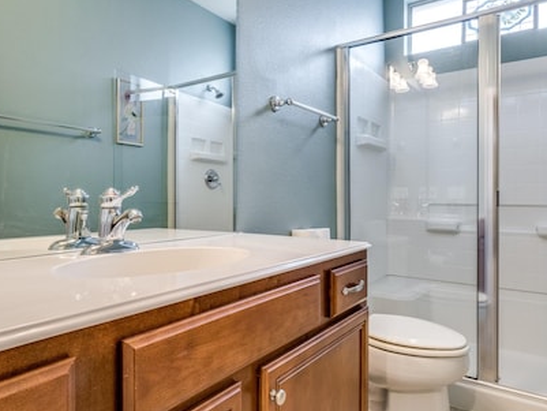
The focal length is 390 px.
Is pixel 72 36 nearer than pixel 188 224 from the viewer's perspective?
Yes

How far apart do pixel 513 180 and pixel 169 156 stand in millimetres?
2178

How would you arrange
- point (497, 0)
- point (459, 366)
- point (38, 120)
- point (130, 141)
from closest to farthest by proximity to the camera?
point (38, 120)
point (130, 141)
point (459, 366)
point (497, 0)

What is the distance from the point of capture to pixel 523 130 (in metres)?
2.42

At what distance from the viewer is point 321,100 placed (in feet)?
6.82

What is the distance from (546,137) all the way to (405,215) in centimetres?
97

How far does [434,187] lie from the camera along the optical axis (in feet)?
7.94

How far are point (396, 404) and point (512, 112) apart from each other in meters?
1.95

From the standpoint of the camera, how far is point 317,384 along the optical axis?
0.97m

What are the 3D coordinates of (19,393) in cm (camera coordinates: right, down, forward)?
(-26, 19, 42)

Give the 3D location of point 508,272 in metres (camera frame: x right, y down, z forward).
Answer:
(1.46, 0.41, 2.40)

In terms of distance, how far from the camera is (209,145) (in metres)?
1.43

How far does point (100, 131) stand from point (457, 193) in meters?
1.99

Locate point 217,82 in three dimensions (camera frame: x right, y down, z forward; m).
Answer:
(-0.20, -0.45, 1.44)

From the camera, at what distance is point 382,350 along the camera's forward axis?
1.50 metres

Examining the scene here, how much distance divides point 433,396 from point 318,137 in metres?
1.28

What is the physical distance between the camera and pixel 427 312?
2350 mm

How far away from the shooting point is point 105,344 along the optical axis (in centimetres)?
52

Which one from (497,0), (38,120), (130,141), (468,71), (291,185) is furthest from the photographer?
(497,0)

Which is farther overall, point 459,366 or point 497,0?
point 497,0

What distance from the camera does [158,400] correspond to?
0.57 meters

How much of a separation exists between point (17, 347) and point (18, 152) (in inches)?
26.1

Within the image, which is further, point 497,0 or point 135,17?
point 497,0
